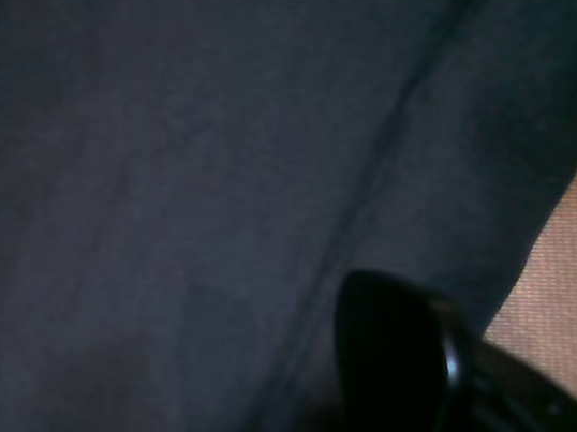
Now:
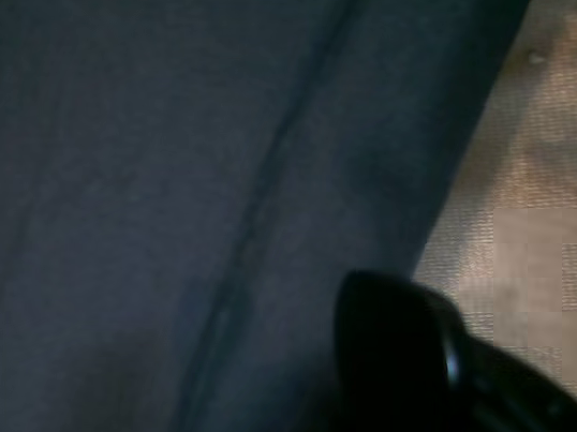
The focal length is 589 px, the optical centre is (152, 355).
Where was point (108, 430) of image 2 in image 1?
[196, 390]
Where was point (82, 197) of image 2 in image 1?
[188, 149]
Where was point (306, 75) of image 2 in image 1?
[441, 33]
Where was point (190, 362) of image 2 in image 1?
[289, 327]
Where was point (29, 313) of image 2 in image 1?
[123, 265]
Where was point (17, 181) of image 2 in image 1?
[122, 128]
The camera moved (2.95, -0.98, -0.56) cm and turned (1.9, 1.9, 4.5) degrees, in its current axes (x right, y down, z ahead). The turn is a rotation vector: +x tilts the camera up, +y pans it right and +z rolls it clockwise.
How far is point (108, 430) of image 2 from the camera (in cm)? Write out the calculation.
Same point in image 1: (196, 390)
Lens distortion: small
With the camera's turn undone = (196, 390) rotated by (-1.9, -1.9, -4.5) degrees = (180, 407)
Parallax in x = 180 - 108 = 72 px
Pixels from centre = 180 - 152 = 28 px
Depth = (focal length · move right - pixels from centre · move ahead) / parallax = (589 · 2.95 - 28 · (-0.56)) / 72 = (1737.55 - (-15.68)) / 72 = 1753.23 / 72 = 24.4 cm
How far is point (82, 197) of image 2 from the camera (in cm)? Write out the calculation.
Same point in image 1: (188, 149)
Lens distortion: small
With the camera's turn undone = (188, 149) rotated by (-1.9, -1.9, -4.5) degrees = (153, 169)
Parallax in x = 153 - 82 = 71 px
Pixels from centre = 153 - 152 = 1 px
Depth = (focal length · move right - pixels from centre · move ahead) / parallax = (589 · 2.95 - 1 · (-0.56)) / 71 = (1737.55 - (-0.56)) / 71 = 1738.11 / 71 = 24.5 cm
